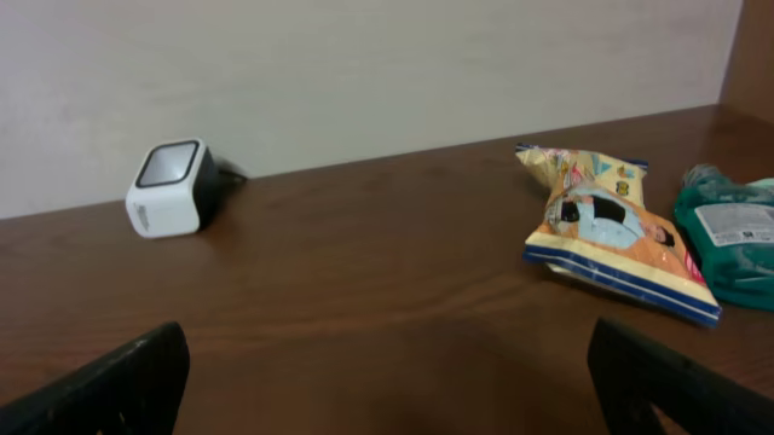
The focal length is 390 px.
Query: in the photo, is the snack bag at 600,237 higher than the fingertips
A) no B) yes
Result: B)
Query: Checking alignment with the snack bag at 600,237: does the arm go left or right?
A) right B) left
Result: A)
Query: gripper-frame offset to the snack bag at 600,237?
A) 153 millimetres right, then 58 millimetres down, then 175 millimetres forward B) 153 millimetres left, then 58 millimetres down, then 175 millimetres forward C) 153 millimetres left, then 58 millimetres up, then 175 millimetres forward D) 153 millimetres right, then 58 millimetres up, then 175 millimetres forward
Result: A)
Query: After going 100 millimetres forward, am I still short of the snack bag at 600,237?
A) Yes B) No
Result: A)
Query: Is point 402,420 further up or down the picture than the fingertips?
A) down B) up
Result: A)
